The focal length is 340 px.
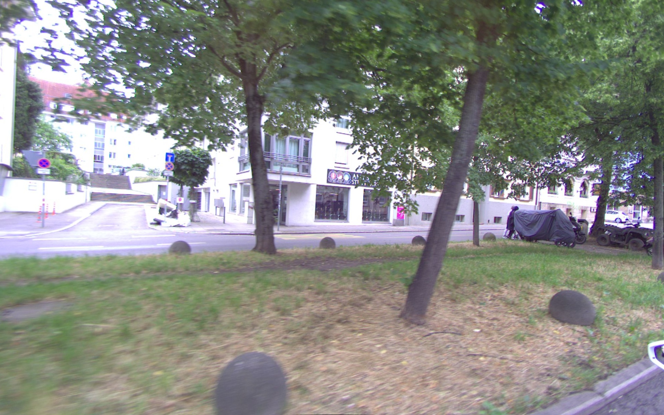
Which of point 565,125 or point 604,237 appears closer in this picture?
point 565,125

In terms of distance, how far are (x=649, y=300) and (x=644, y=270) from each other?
2751 mm

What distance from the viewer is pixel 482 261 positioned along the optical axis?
7.37m

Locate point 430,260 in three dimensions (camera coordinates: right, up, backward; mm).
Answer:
(1063, -541, -3796)

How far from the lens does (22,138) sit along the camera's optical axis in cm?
2923

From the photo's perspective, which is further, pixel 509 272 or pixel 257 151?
pixel 257 151

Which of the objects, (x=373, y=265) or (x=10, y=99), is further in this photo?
(x=10, y=99)

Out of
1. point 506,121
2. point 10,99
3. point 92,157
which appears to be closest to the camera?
point 506,121

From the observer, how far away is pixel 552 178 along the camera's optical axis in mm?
11014

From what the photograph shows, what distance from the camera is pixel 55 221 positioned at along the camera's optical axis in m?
16.1

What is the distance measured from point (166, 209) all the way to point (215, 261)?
518 inches

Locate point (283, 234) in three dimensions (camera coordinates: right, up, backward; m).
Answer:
(-2.22, -1.00, -14.62)

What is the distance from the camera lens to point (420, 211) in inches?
989

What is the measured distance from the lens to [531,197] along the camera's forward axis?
3135cm

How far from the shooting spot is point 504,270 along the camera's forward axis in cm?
637

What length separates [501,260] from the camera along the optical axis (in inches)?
297

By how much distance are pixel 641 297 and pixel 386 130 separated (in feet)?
19.3

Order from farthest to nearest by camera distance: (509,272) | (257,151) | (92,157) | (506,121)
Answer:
1. (92,157)
2. (257,151)
3. (509,272)
4. (506,121)

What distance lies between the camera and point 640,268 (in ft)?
23.8

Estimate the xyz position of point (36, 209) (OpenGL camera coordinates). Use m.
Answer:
(-17.29, 0.03, -19.75)

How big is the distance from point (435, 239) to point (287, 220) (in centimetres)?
1596

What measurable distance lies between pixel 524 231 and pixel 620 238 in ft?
13.0

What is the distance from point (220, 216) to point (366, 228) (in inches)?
391
